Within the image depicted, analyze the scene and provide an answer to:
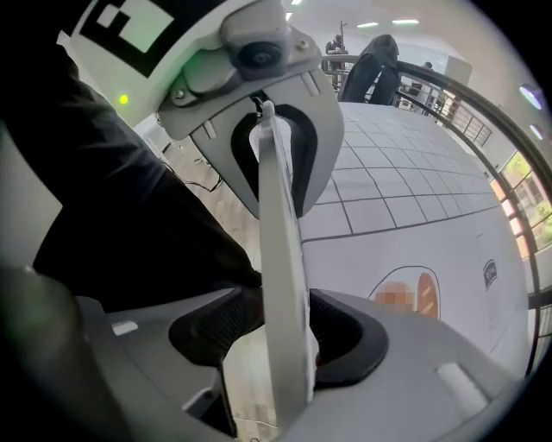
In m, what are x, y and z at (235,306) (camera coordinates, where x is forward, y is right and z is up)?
(0.065, -0.023, -0.047)

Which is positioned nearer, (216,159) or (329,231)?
(216,159)

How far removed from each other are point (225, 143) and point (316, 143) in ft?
0.25

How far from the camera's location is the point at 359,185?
18.1cm

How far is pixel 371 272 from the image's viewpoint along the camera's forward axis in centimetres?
12.7

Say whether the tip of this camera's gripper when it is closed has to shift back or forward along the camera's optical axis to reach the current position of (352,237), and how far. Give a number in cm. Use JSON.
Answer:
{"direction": "forward", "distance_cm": 4.3}

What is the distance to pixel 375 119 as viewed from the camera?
0.909ft

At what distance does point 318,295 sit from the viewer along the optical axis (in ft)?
0.21

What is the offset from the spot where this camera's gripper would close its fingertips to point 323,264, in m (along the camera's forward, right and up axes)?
(0.036, 0.062, 0.006)

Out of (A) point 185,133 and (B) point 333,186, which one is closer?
(A) point 185,133

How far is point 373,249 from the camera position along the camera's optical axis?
0.450ft

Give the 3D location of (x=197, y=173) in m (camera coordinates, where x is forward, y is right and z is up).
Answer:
(1.571, -1.079, 0.700)

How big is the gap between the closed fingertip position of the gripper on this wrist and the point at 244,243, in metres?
0.92

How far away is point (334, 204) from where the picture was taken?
0.17 m

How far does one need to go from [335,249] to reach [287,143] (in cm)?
24.8

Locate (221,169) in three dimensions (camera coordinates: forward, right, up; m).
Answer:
(0.108, -0.049, 0.049)

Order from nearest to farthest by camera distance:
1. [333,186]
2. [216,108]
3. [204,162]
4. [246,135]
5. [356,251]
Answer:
1. [216,108]
2. [246,135]
3. [356,251]
4. [333,186]
5. [204,162]

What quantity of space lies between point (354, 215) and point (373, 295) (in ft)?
0.34

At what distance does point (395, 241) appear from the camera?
134mm

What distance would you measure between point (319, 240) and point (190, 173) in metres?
2.08

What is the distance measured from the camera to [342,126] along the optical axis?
3.46 inches

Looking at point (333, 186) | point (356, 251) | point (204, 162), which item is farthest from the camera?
point (204, 162)

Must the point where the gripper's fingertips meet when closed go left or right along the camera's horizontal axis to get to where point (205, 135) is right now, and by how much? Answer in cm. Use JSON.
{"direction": "left", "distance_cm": 5.2}

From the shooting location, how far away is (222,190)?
1.30 m

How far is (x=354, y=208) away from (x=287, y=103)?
0.15 m

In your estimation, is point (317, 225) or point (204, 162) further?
point (204, 162)

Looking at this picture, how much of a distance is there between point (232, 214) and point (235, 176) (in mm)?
1079
